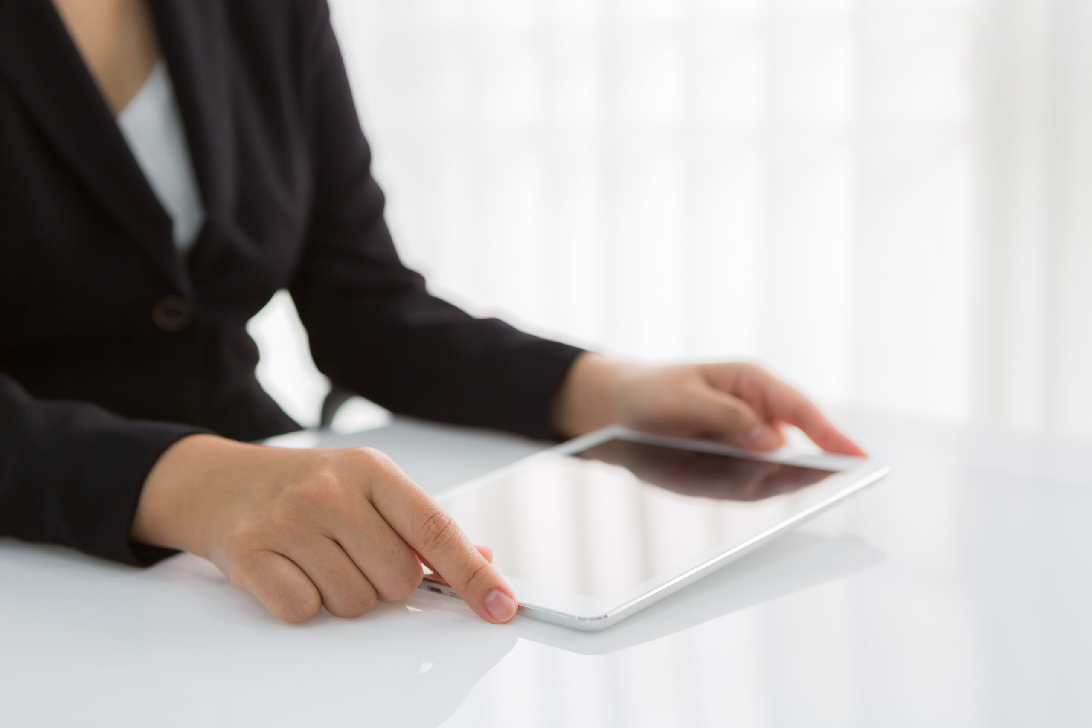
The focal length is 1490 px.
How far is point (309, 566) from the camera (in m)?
0.615
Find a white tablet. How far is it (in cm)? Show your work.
Position in the image: (634, 518)
Opposite edges: (428, 574), (887, 469)
Size in pixels = √((887 - 428)² + (574 - 469)²) = 471 px
Physical size ≈ 22.0 cm
Depth = focal length · physical size / size in pixels = 1490 · 22.0 / 471 = 69.6 cm
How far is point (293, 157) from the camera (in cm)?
98.6
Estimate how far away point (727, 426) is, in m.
0.819
